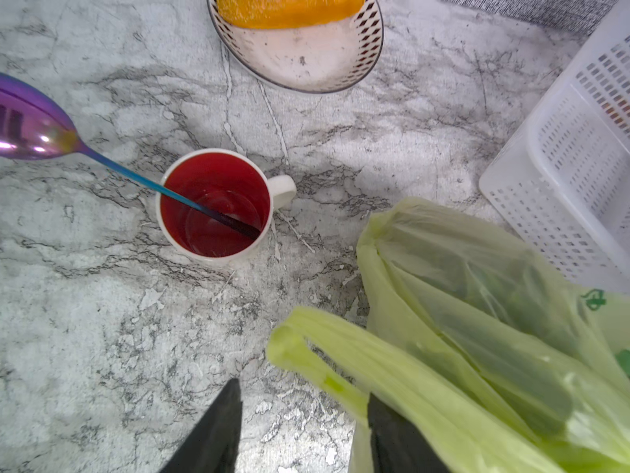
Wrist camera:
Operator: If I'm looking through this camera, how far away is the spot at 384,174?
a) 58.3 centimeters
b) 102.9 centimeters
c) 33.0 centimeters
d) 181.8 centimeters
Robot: c)
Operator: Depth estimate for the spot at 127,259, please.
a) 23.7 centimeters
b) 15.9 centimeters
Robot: a)
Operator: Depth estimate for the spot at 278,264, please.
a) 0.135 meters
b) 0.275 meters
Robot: b)
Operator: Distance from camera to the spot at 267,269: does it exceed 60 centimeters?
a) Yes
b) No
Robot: b)
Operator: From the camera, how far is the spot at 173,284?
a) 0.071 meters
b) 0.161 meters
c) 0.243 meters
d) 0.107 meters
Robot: c)
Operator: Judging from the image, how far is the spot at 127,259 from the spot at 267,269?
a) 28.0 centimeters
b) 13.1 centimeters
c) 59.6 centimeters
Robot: b)
